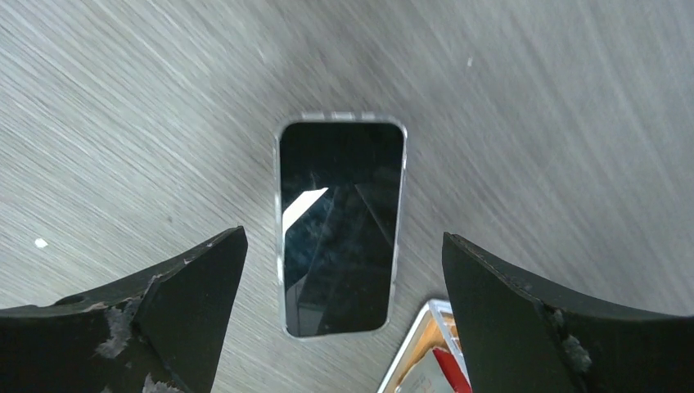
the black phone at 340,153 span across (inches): 2.9
